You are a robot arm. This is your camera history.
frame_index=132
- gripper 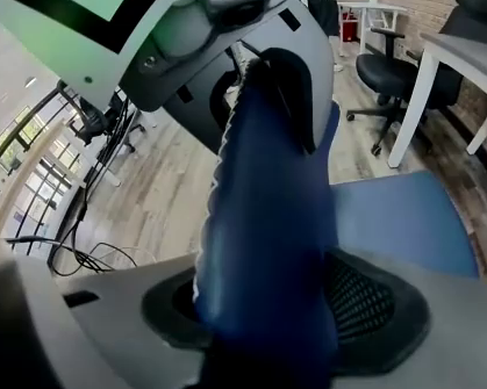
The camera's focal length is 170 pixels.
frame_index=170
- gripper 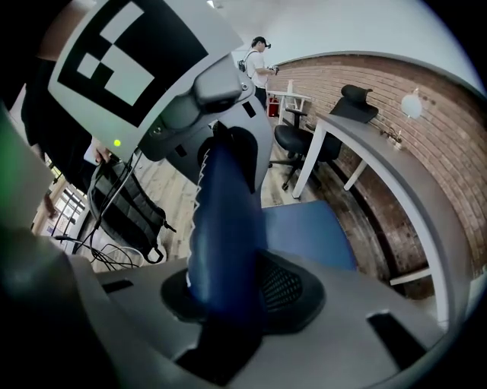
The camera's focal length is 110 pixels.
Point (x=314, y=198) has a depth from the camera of 102.0 cm.
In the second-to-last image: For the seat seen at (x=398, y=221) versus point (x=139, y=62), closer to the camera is point (x=139, y=62).
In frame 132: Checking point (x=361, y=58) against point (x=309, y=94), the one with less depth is point (x=309, y=94).
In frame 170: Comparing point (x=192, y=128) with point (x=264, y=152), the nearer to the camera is point (x=192, y=128).
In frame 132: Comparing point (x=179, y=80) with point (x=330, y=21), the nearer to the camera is point (x=179, y=80).
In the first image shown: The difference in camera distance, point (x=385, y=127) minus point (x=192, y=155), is -59.2 cm.
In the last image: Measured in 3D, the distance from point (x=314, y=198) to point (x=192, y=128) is 119.8 cm.
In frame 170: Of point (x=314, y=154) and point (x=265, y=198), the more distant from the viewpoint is point (x=265, y=198).
